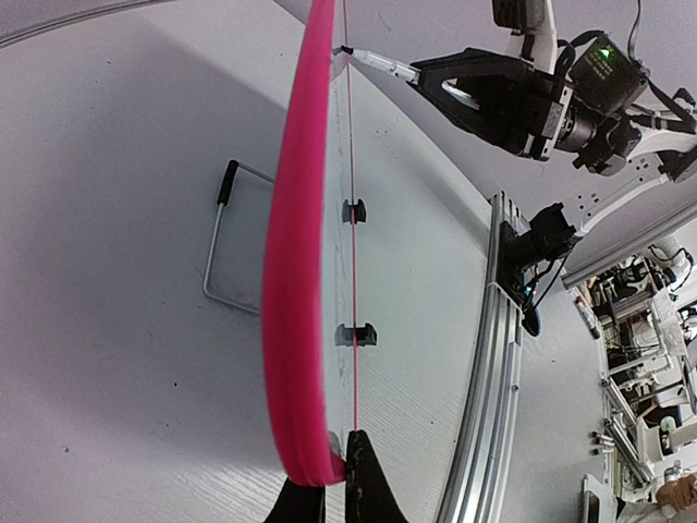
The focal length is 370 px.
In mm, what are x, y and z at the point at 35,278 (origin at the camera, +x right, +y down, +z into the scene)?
(-225, 18, 211)

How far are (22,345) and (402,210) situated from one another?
0.481 metres

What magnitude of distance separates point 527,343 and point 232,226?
51.8 cm

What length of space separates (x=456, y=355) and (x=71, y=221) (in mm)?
452

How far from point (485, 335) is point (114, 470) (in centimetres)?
48.1

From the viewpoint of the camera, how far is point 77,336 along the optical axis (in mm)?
216

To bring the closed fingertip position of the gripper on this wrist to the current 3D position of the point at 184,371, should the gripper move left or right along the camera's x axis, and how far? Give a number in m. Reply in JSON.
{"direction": "left", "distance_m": 0.117}

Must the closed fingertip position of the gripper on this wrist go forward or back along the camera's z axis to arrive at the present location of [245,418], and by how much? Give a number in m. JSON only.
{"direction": "forward", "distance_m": 0.171}

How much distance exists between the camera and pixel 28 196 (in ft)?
0.751

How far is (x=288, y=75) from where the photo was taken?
529mm

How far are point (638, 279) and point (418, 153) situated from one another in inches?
138.98

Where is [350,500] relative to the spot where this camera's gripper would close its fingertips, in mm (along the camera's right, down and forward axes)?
(2, -3, -31)

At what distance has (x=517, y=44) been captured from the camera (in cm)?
23.1

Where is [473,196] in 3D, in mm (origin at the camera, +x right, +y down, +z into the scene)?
(273, -118, 718)

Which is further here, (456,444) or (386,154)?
(386,154)

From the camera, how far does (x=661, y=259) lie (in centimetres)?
169.9

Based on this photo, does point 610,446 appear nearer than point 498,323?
No

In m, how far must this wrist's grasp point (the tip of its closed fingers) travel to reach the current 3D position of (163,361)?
0.204

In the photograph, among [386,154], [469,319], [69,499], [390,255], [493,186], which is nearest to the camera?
[69,499]

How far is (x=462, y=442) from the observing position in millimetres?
383

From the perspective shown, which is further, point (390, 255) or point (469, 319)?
point (469, 319)

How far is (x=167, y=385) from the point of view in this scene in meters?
0.241

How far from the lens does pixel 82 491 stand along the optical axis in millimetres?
168

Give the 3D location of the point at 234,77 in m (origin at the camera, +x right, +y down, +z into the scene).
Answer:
(-0.142, -0.240, 0.452)

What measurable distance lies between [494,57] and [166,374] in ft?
1.069

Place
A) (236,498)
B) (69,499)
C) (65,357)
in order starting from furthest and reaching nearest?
(236,498), (65,357), (69,499)

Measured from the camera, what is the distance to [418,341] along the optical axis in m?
0.423
